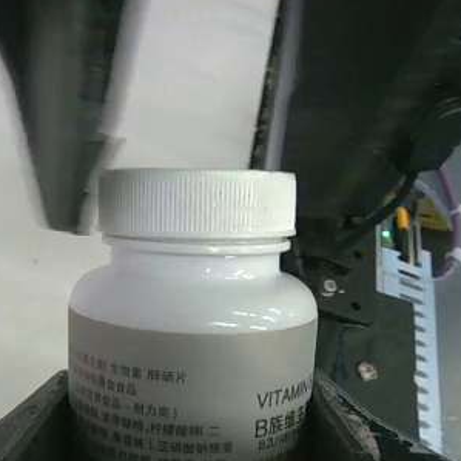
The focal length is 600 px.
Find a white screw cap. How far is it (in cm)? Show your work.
Location: (145, 204)
Opposite edges: (196, 238), (198, 170)
Size in the image = √((198 − 196)² + (238 − 170)²) = 68 px
Real size ≈ 1.1 cm
Distance from the camera = focal length × real size / size in the image = 600 × 1.1 / 68 = 9.7 cm
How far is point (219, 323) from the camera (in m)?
0.101
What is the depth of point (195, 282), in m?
0.103
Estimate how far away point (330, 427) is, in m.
0.107
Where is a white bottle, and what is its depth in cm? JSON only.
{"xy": [193, 335], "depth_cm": 10.0}
